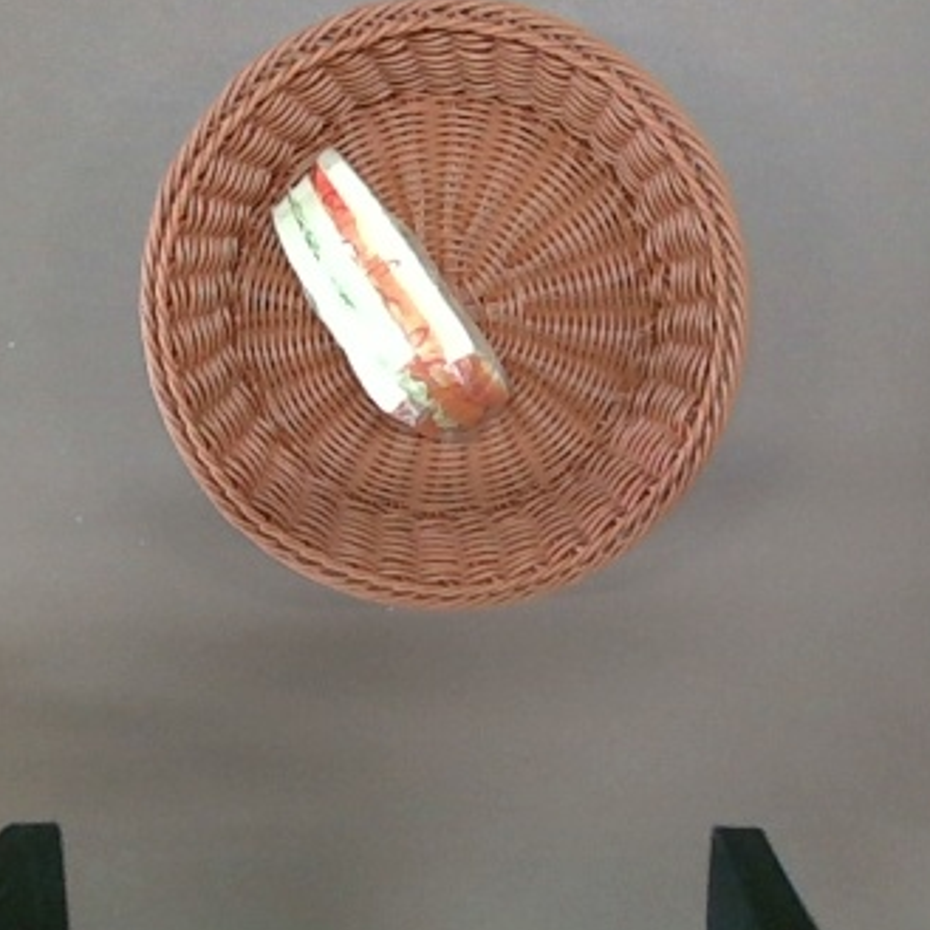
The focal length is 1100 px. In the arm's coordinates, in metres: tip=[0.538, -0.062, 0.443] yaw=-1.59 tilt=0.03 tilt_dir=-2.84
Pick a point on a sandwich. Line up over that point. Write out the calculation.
Sandwich: pixel (385, 301)
Spot straight below the gripper: (441, 435)
Offset right in the image ≈ -0.022 m
Offset up in the image ≈ 0.073 m
Image right, in the arm's axes = (cos(yaw), sin(yaw)) = (cos(-1.59), sin(-1.59)) = (-0.019, -1.000)
Image up, in the arm's axes = (-sin(yaw), cos(yaw)) = (1.000, -0.019)
Move = offset right · image right + offset up · image up = -0.022 · (-0.019, -1.000) + 0.073 · (1.000, -0.019) = (0.073, 0.021) m
Target = tip + move = (0.538, -0.062) + (0.073, 0.021) = (0.611, -0.041) m
Length of the move = √(0.073² + 0.021²) = 0.076 m
Already lined up (within 0.02 m)? 0.076 ≥ 0.02, so no
